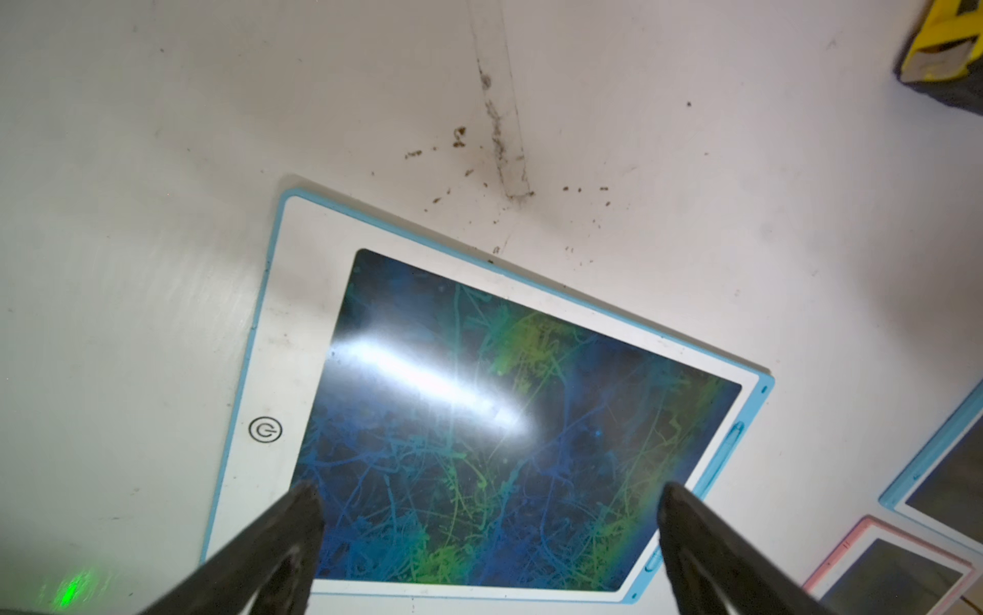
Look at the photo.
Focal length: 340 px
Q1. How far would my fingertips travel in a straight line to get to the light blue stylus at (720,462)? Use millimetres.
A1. 211

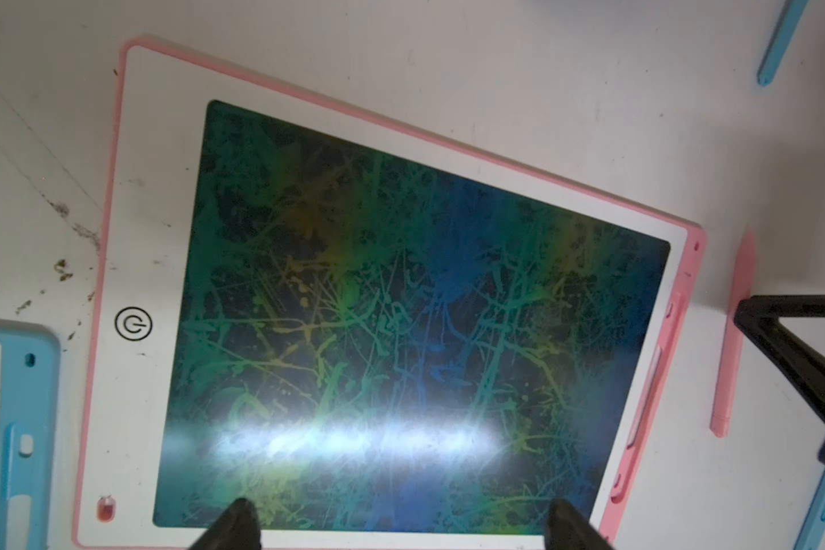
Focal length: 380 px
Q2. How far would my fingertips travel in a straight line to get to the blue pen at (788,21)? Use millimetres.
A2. 305

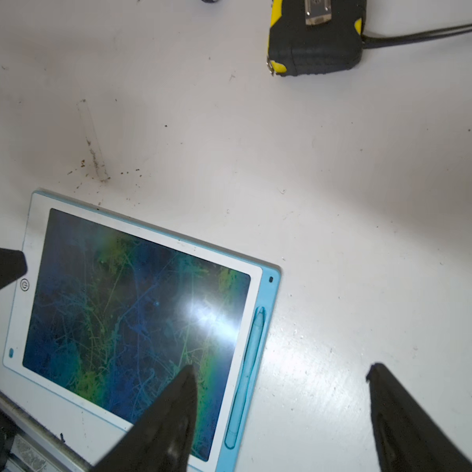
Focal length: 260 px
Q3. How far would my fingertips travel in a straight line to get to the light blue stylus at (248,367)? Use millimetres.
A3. 152

